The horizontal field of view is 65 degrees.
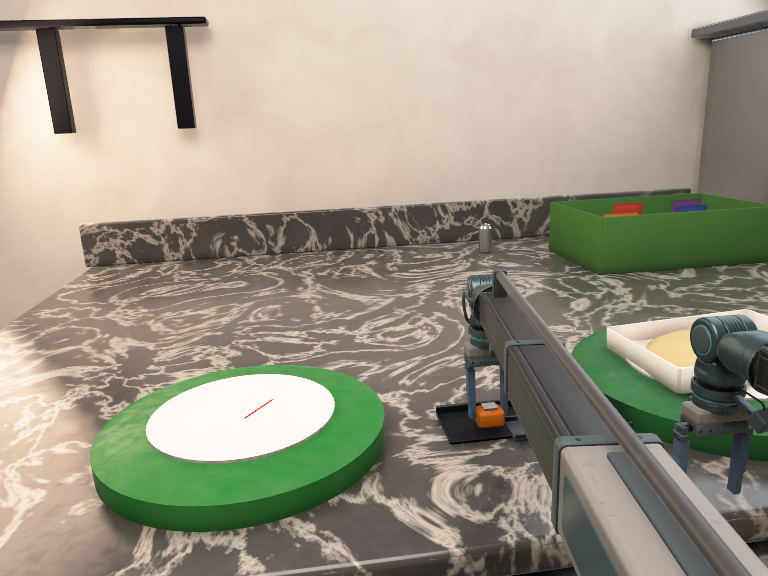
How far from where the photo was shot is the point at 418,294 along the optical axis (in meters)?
2.100

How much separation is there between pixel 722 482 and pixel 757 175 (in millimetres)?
2478

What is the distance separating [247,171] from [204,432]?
2.149m

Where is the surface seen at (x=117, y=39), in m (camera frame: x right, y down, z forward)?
(-1.239, -1.155, 2.777)

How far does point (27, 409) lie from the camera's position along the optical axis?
52.56 inches

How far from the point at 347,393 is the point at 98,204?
227.8 cm

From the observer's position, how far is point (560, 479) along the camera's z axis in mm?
501

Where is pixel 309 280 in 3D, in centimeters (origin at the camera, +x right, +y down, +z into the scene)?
(-29.4, -3.0, 235.5)

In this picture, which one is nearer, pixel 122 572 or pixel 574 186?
pixel 122 572

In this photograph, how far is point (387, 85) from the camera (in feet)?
9.818

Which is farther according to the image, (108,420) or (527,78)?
(527,78)

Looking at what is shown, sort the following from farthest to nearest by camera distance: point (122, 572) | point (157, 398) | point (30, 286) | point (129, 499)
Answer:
point (30, 286), point (157, 398), point (129, 499), point (122, 572)

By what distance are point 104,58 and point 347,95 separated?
1144 millimetres

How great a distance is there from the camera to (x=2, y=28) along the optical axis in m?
2.593

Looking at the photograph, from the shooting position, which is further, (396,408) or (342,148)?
(342,148)

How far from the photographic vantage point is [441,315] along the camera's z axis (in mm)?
1861

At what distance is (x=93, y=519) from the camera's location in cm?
94.2

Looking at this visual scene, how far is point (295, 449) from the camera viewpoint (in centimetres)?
101.1

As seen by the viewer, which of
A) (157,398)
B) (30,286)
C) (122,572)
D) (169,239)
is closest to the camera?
(122,572)

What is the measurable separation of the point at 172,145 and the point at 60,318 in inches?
48.34

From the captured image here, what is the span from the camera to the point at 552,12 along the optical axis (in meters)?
3.010

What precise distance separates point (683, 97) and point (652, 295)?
1.781m

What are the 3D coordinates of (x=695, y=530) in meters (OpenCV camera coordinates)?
(0.183, 0.142, 0.350)
